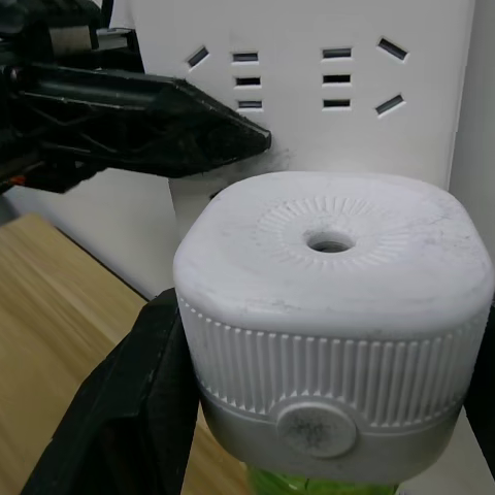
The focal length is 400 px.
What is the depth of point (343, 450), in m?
0.068
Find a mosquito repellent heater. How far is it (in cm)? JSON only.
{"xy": [332, 309], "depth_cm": 5.9}
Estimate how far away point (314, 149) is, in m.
0.121
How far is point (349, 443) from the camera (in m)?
0.067
